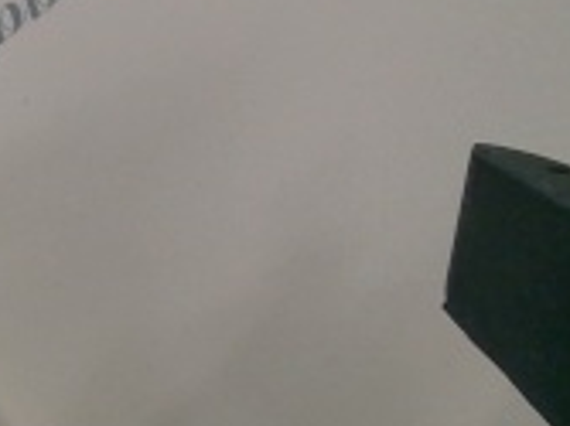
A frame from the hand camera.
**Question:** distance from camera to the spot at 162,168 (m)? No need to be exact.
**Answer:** 0.19 m

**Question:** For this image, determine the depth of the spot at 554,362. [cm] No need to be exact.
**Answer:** 10 cm

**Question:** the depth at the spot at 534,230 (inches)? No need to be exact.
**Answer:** 4 in

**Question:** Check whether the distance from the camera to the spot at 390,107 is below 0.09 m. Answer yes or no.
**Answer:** no

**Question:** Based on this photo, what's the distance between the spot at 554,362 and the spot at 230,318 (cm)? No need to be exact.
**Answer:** 9 cm

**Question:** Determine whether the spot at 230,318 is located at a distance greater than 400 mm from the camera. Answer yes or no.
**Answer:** no

